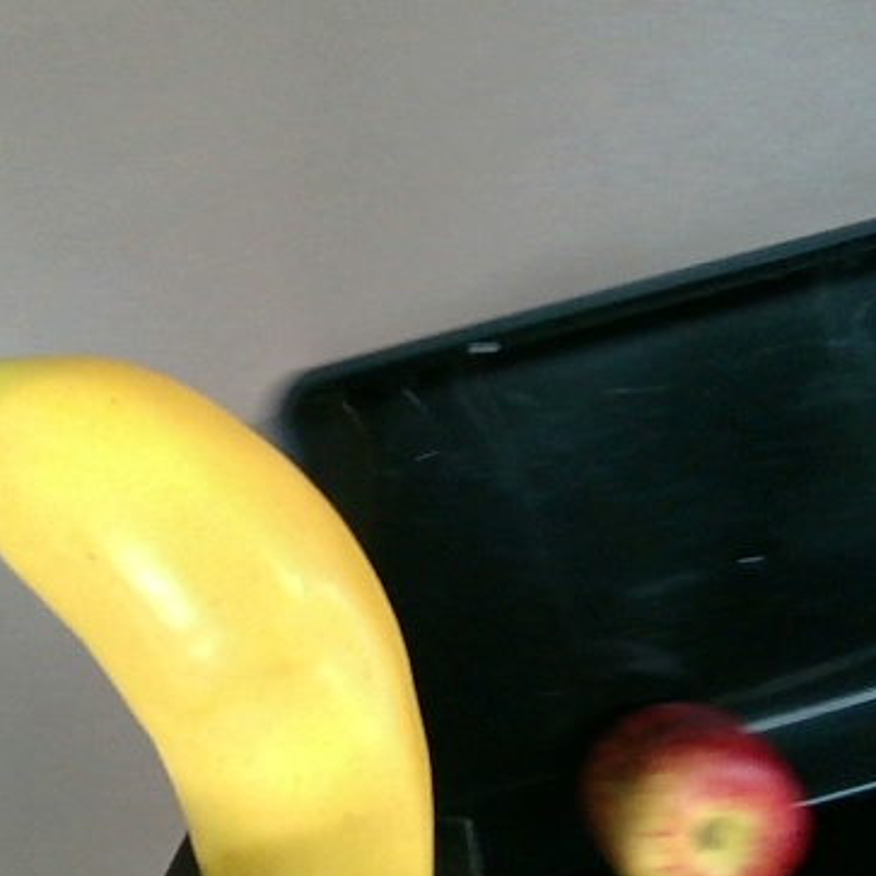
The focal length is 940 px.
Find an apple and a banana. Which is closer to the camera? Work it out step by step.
Apple: at (696, 807), depth ~ 32.1 cm
Banana: at (184, 551), depth ~ 12.0 cm
Compare the depths: 12.0 < 32.1
Answer: banana
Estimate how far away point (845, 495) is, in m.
0.367
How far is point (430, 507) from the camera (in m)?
0.361
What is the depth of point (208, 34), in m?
0.322
